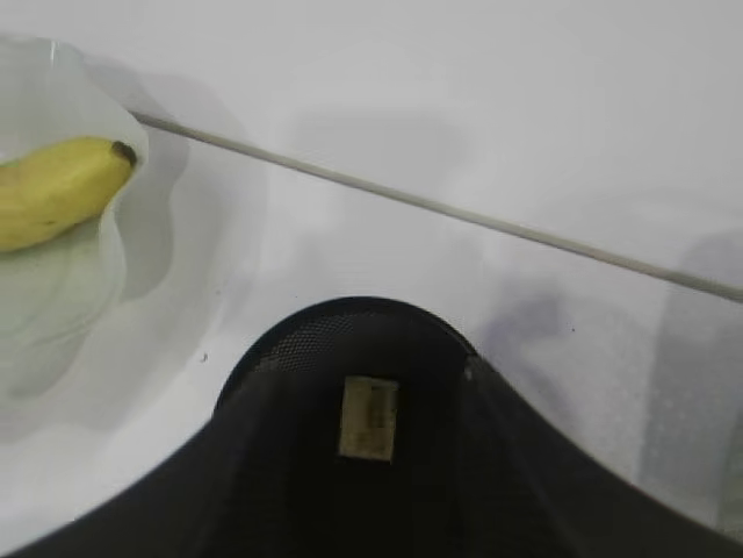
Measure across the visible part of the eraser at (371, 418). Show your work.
Real span: about 2.2 cm
Edges: (342, 416), (395, 421)
Span in pixels = sqrt((395 - 342)^2 + (421 - 416)^2) = 53 px
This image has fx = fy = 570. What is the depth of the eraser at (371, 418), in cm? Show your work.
Depth = focal length * real span / span in pixels = 570 * 2.2 / 53 = 23.7 cm
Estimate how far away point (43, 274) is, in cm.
29.7
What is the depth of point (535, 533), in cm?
6.9
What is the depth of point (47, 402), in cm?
27.2
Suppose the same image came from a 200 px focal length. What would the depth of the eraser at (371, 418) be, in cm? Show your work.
Depth = focal length * real span / span in pixels = 200 * 2.2 / 53 = 8.3 cm
